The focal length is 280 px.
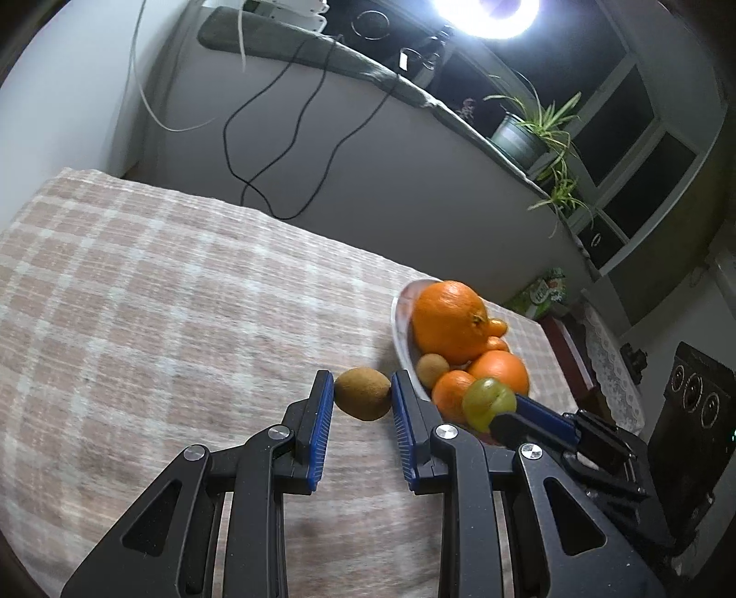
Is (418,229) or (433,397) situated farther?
(418,229)

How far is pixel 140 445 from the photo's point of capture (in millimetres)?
99

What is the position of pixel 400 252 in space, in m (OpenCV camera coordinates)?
(0.096, -0.135, 0.702)

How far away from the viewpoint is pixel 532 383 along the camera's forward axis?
1.164ft

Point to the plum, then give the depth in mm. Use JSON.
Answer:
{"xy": [488, 403], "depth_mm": 141}

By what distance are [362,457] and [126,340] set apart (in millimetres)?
167

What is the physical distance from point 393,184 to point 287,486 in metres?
0.57

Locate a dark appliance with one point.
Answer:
(686, 414)

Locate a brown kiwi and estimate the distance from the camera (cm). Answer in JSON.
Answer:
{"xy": [362, 393], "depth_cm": 12.2}

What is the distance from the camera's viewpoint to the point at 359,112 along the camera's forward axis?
1.328ft

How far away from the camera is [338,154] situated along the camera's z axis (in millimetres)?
471

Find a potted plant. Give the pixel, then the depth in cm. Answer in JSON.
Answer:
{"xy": [525, 134], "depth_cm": 51.9}

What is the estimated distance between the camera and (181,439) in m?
0.12

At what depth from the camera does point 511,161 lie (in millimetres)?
556

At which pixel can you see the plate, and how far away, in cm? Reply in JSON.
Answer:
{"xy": [399, 322], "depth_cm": 22.6}

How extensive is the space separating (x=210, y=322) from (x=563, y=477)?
197 mm

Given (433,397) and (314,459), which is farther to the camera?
(433,397)

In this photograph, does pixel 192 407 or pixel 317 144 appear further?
pixel 317 144

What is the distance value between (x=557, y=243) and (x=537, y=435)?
2.926ft

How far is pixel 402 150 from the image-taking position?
1.590 feet

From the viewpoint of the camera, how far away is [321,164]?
0.48 meters

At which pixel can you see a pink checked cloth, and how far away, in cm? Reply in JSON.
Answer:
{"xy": [161, 299], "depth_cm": 15.4}

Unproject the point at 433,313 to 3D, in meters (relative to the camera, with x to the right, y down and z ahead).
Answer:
(0.056, 0.006, 0.222)
